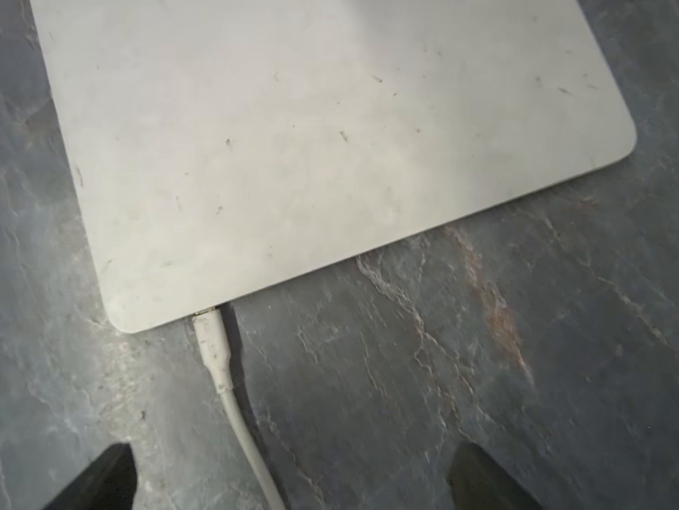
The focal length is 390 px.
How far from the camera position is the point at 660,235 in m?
0.172

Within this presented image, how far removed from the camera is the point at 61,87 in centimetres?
13.9

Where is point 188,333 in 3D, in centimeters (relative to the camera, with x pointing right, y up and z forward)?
(-6.0, -2.9, 14.6)

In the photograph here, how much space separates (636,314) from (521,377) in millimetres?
51

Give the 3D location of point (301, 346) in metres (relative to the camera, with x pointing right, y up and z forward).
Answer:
(-0.016, -0.033, 0.151)

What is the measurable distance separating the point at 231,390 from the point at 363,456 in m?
0.055

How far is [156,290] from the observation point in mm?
134

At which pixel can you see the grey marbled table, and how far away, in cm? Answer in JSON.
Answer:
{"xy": [570, 391], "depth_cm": 16.1}

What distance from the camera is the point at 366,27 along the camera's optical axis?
157 mm

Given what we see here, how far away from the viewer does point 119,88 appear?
0.465 ft

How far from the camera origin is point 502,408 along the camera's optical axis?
157 mm

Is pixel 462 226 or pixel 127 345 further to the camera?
pixel 462 226

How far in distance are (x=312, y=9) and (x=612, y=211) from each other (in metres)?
0.142

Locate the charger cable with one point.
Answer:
(258, 468)

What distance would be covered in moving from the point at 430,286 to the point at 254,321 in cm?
7.1

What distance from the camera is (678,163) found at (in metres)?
0.177

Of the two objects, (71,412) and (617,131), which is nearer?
(71,412)

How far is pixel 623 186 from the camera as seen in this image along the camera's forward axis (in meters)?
0.173
